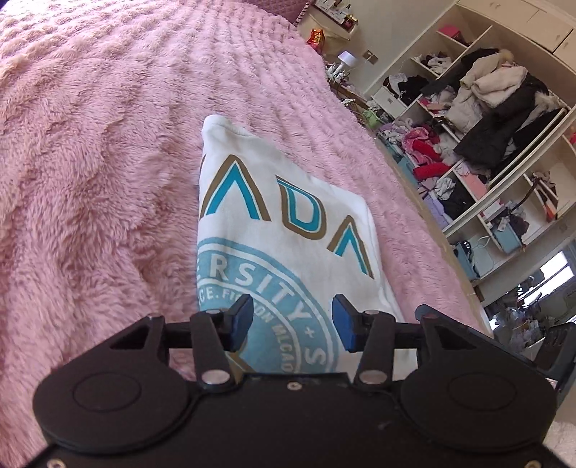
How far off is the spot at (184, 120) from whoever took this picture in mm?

307mm

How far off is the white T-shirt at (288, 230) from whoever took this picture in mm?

260mm

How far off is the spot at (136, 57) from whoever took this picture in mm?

321mm

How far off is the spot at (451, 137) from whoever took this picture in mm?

1854mm

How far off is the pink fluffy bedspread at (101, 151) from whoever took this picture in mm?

194mm

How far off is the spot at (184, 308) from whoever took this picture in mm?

179mm

